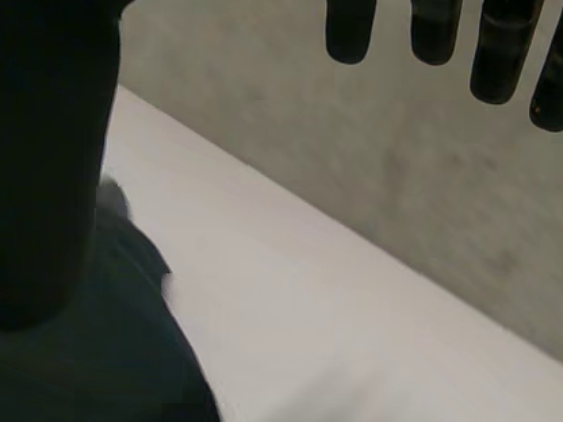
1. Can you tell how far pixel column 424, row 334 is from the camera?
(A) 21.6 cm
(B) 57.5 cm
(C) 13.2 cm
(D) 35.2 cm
(B)
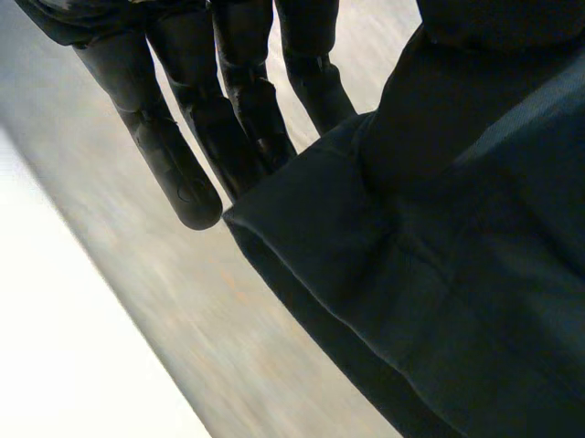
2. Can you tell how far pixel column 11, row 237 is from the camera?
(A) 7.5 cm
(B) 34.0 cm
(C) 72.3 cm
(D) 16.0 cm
(C)
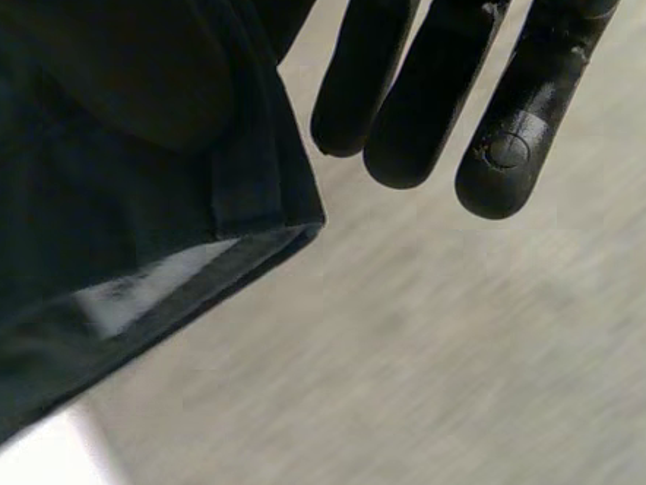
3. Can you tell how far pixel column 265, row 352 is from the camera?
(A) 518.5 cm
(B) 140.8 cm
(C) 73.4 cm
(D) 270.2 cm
(C)
